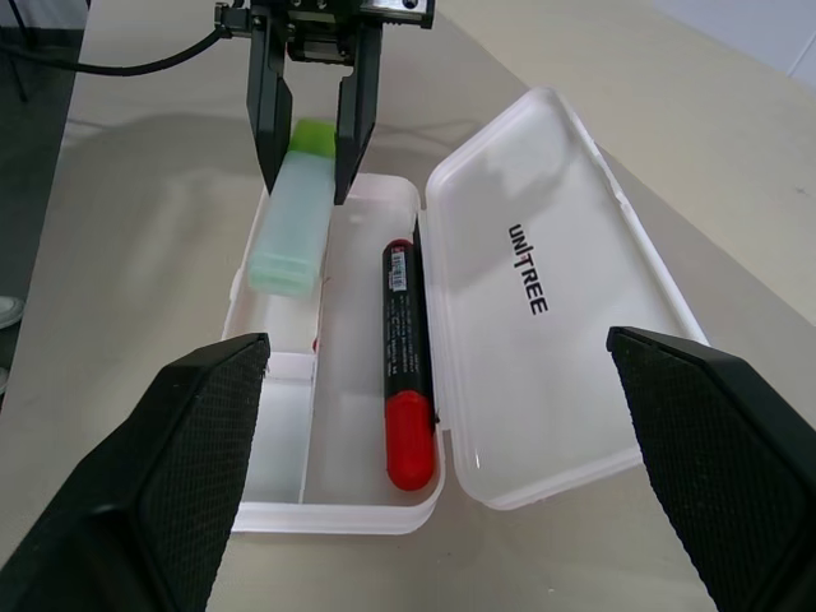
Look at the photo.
The pale green highlighter has a depth from the camera of 19 centimetres.
The true width of the red marker is 2 centimetres.
